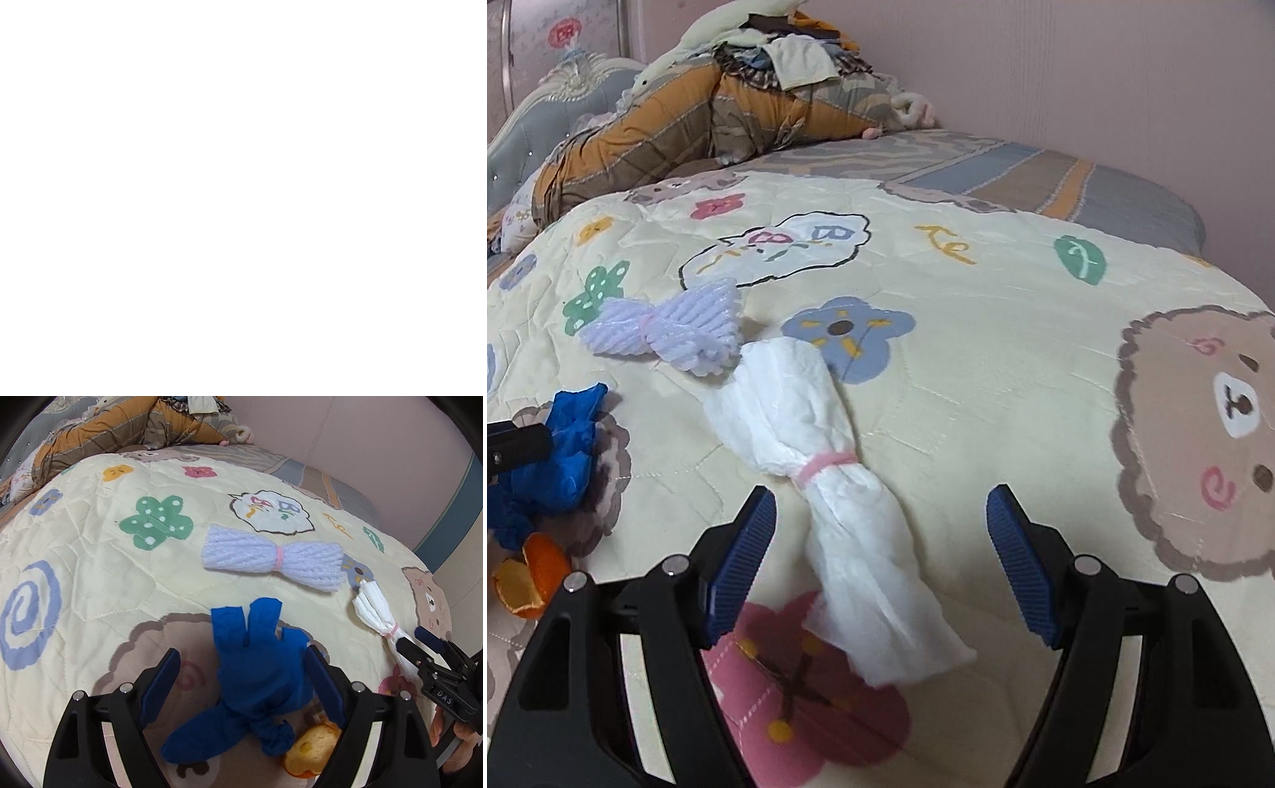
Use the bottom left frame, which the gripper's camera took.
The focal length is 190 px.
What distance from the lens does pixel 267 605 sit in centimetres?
15.2

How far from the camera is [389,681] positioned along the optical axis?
14.9 centimetres

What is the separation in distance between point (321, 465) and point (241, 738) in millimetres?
1590

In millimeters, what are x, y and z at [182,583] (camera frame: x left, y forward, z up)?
(54, 164, 16)

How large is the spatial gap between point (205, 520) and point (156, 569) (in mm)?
93

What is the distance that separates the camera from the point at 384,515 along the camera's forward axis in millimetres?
1062

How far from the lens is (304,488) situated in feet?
1.967

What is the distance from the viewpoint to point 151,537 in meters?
0.183

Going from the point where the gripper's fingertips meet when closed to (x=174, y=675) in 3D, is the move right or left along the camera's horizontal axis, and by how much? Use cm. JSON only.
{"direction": "left", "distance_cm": 4.0}

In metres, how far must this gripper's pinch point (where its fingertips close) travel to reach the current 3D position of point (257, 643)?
0.012

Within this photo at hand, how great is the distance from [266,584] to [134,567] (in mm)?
135

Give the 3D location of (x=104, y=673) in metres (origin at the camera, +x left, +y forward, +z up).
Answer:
(0.099, 0.099, -0.052)

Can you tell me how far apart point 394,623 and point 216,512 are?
268 millimetres

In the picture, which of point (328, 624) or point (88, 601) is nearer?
point (88, 601)

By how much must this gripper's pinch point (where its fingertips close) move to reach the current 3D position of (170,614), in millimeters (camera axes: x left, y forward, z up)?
(58, 14, 24)

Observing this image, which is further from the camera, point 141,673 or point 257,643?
point 257,643

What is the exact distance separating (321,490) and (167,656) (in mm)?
875

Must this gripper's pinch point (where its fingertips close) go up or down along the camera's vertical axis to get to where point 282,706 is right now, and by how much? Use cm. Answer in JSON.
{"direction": "down", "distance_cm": 3.0}

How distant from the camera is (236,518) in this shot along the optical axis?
0.231m

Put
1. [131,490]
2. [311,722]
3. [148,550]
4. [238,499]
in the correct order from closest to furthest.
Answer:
[311,722]
[148,550]
[131,490]
[238,499]

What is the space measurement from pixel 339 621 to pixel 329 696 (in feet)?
0.416

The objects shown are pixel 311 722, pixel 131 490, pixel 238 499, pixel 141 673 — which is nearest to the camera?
pixel 141 673

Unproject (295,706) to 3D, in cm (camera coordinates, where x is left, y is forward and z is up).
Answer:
(-3.3, 9.9, -6.6)

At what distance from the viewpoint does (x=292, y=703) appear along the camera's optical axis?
0.099 m

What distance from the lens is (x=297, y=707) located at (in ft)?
0.327

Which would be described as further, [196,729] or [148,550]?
[148,550]

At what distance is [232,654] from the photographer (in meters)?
0.123
